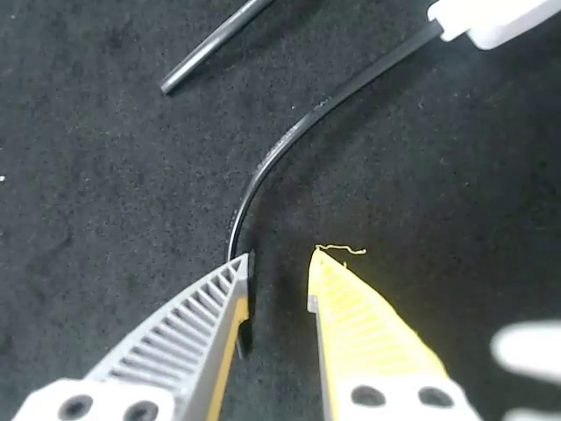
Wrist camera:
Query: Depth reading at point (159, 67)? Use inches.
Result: approximately 5.7 inches
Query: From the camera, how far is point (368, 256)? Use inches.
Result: approximately 5.0 inches
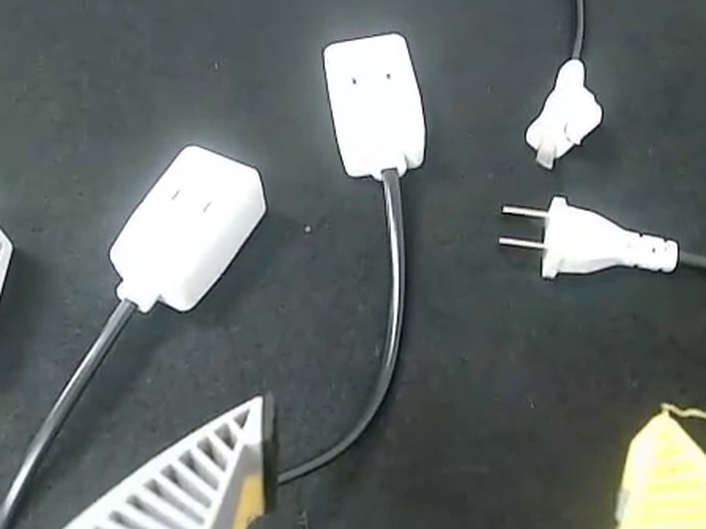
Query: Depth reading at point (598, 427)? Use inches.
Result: approximately 8.1 inches
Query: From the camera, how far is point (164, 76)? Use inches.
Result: approximately 11.3 inches
